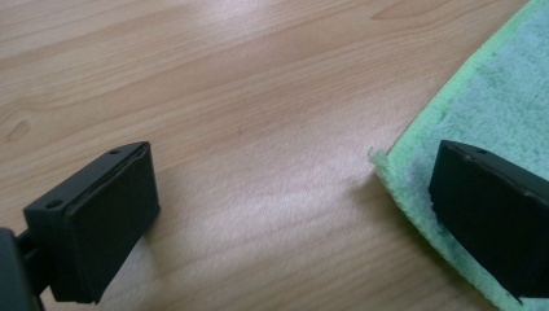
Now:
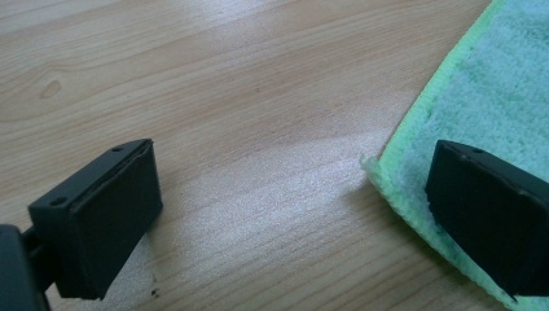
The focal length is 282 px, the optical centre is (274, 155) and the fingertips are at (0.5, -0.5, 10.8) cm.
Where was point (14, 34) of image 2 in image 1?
out of view
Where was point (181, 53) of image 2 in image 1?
[161, 90]
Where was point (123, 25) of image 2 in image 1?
[101, 57]
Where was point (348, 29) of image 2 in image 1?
[340, 61]
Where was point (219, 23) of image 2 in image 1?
[201, 56]
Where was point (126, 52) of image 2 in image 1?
[101, 88]
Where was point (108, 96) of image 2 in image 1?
[79, 139]
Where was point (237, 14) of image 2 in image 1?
[222, 45]
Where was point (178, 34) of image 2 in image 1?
[158, 68]
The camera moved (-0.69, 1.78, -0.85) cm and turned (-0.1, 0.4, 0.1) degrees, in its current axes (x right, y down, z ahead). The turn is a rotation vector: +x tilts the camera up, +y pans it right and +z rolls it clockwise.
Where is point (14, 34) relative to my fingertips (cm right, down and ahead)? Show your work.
Same point in image 1: out of view, so can't triangulate
Depth ≈ 12.5 cm
Right of the camera = (x - centre x) × depth / focal length = (14 - 274) × 12.5 / 282 = -11.5 cm
Down from the camera = (y - centre y) × depth / focal length = (34 - 155) × 12.5 / 282 = -5.4 cm
From the fingertips = (right, down, depth) - fingertips = (-11.5, -5.4, 12.5) - (0.5, -0.5, 10.8) = (-12.0, -4.9, 1.7) cm
Between the fingers? no
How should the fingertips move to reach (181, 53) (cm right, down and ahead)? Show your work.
Same point in image 1: (161, 90)
Lens distortion: small
With the camera's turn undone = (161, 90) rotated by (0.1, -0.4, -0.1) degrees = (159, 89)
Shift in y = 89 - 53 = 36 px
Pixels from centre = 89 - 155 = -66 px
Depth = (focal length × move down - pixels from centre × move ahead) / shift = (282 × 1.78 - (-66) × (-0.85)) / 36 = (501.96 - 56.1) / 36 = 445.86 / 36 = 12.4 cm
Right of the camera = (x - centre x) × depth / focal length = (181 - 274) × 12.4 / 282 = -4.1 cm
Down from the camera = (y - centre y) × depth / focal length = (53 - 155) × 12.4 / 282 = -4.5 cm
From the fingertips = (right, down, depth) - fingertips = (-4.1, -4.5, 12.4) - (0.5, -0.5, 10.8) = (-4.6, -4.0, 1.6) cm
Between the fingers? no
